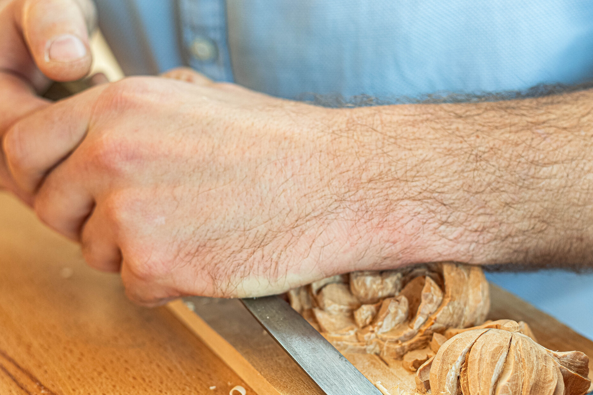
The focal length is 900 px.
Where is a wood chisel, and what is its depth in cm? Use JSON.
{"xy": [314, 355], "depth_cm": 30.7}
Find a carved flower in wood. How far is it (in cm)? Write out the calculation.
Position in the image: (394, 308)
Edge pixels: (295, 308), (488, 299)
Size in pixels = √((488 − 295)² + (308 − 299)²) = 193 px
Real size ≈ 7.1 cm
Distance from the camera = focal length × real size ÷ size in pixels = 900 × 7.1 ÷ 193 = 33.1 cm
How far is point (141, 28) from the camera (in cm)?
46.8
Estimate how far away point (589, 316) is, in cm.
48.3
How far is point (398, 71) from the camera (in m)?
0.434
